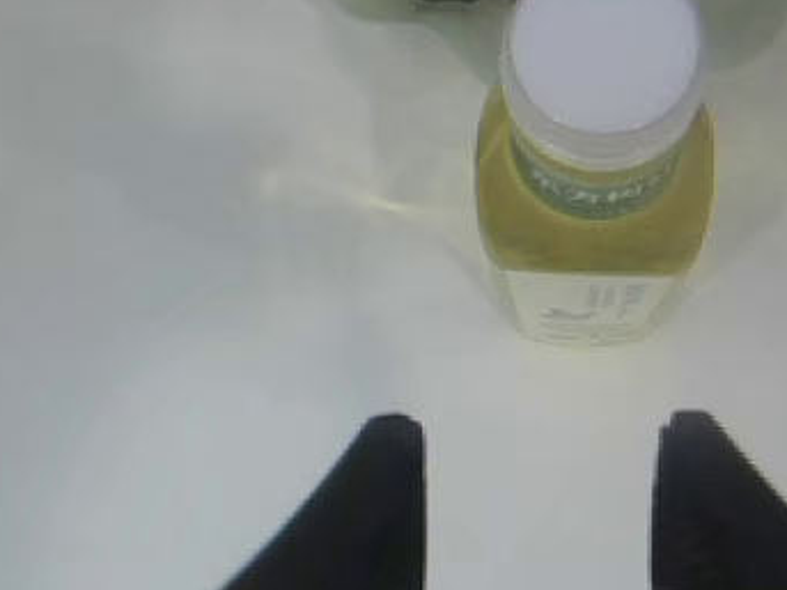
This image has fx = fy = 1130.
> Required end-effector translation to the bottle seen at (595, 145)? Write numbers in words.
right: twelve millimetres, up: three millimetres, forward: one hundred seven millimetres
